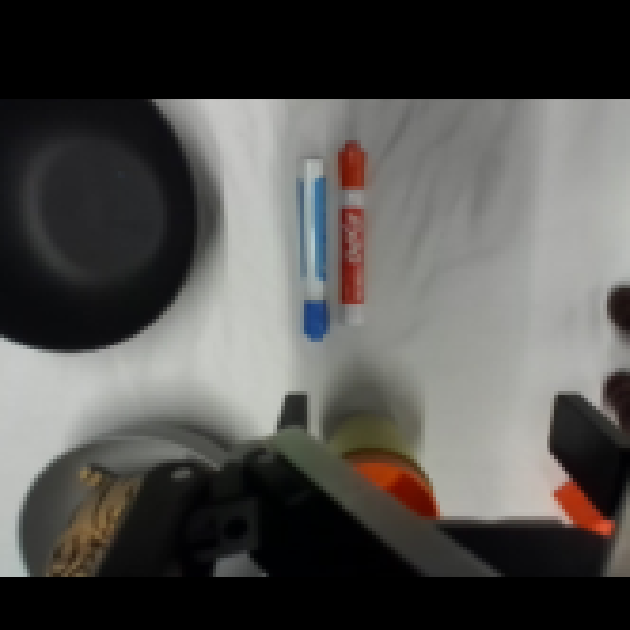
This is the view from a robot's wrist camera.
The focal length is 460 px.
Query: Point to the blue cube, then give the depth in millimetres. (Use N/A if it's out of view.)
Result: N/A
Query: From where this photo was taken, how far away is point (5, 271), in millimetres? A rough figure will do. Just the number.
Result: 319
Query: what is distance between point (320, 404) and point (165, 187)
Measure in millimetres. A rough figure will do. Just the number.
Result: 188
Query: how far point (214, 316) from the red pen at pixel (354, 248)
Measure in millimetres. A rough figure will do. Just the number. (Use N/A if it's out of view.)
Result: 114
